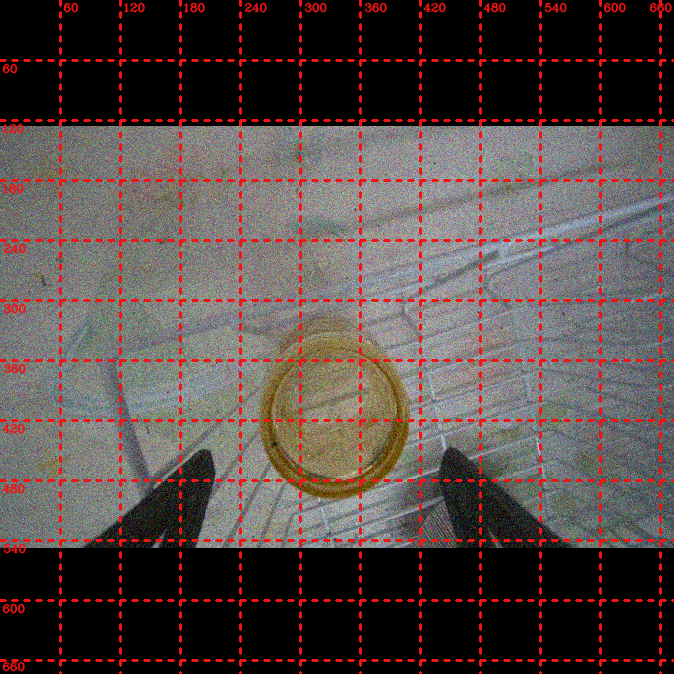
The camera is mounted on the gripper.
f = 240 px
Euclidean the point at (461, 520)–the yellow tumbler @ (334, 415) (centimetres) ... 13
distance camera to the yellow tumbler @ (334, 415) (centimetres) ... 21
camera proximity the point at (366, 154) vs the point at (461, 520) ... point at (461, 520)
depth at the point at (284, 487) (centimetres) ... 21
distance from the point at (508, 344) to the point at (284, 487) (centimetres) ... 24
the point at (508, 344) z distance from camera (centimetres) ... 22
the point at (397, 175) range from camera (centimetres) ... 20
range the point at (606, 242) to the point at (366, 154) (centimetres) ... 24
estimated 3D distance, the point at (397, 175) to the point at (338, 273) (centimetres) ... 9
